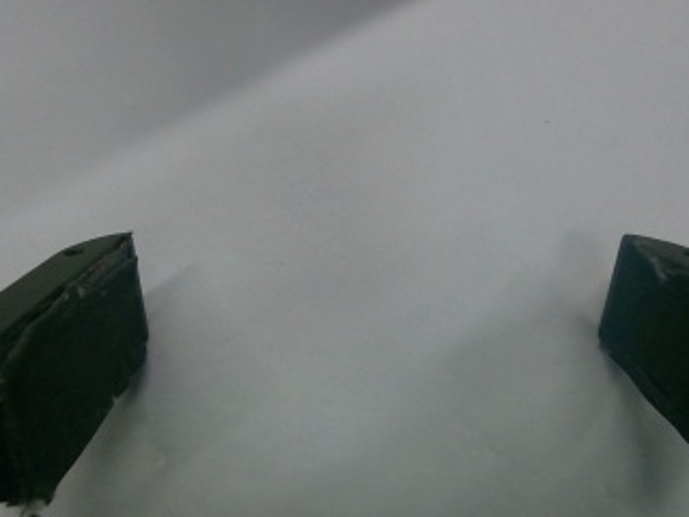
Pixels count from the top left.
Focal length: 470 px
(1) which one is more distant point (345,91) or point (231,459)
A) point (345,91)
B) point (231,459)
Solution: A
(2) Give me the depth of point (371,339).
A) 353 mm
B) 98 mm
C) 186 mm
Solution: B
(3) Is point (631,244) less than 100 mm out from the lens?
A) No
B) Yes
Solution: B
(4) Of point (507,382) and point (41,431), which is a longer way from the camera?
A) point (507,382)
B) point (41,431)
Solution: A
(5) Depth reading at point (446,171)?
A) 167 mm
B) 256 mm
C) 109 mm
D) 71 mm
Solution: C
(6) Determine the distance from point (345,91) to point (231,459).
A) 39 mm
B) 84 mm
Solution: B
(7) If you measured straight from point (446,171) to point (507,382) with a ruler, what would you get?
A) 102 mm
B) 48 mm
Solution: B
